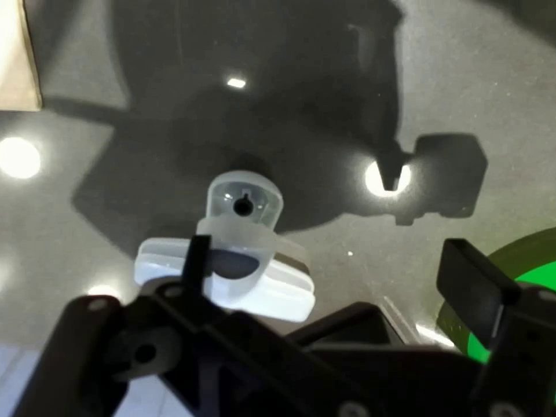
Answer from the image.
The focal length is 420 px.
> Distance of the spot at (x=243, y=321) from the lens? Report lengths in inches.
Close to 3.7 in.
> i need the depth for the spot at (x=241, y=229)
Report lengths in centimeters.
Maybe 17.3 cm.
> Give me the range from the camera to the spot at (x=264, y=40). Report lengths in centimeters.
Depth: 16.9 cm.
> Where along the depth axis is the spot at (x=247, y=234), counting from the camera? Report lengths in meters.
The depth is 0.173 m.
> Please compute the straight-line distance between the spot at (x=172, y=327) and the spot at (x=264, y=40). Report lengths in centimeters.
Somewhere around 11.8 cm.
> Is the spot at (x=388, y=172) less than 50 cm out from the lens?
Yep
